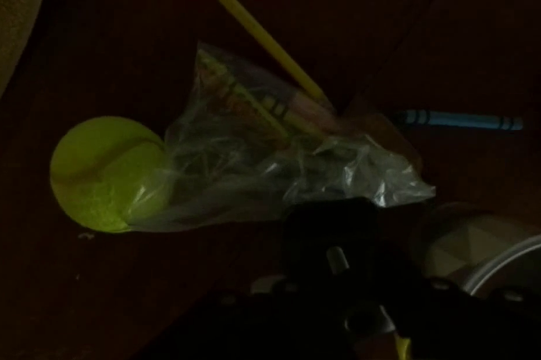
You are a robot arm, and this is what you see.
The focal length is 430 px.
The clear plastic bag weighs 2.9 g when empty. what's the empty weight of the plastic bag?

The empty bag weighs 2.9 g.

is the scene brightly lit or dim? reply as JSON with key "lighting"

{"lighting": "dim"}

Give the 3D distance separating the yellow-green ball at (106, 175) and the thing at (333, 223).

11cm

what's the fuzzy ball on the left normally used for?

It's normally used for playing tennis.

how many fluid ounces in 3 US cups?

24 fluid ounces

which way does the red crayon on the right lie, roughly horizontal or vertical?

It's blue, and roughly horizontal.

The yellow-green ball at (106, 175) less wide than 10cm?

Yes

